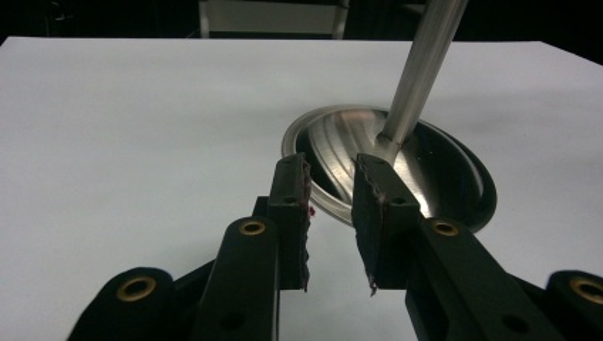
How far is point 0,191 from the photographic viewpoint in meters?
0.15

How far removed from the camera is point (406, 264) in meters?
0.08

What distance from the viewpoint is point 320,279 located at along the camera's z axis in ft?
0.46

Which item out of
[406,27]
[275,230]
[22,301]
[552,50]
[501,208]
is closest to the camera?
[275,230]

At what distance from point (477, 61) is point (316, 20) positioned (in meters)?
1.39

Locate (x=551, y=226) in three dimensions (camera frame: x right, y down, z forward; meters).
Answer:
(0.154, 0.034, 0.189)

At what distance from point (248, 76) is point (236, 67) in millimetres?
22

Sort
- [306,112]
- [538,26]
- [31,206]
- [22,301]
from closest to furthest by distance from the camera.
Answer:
[22,301] → [31,206] → [306,112] → [538,26]

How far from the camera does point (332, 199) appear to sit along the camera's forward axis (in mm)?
176

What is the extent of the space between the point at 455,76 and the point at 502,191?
0.22 m

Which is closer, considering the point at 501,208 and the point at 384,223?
the point at 384,223

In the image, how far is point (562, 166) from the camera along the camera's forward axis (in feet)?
0.80

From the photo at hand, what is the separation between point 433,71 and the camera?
0.564 feet

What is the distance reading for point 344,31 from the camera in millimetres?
1788

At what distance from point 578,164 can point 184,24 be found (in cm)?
198.3

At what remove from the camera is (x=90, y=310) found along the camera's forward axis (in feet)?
0.17

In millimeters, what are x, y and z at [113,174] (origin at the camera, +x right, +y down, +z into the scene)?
(-107, 2, 174)

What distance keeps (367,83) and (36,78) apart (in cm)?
29.2

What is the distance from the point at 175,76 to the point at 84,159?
5.02 inches

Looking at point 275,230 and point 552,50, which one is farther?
point 552,50

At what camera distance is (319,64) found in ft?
1.13

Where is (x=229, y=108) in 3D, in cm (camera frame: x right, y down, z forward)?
(-5.7, -5.0, 24.6)

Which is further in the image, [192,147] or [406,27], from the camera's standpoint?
[406,27]
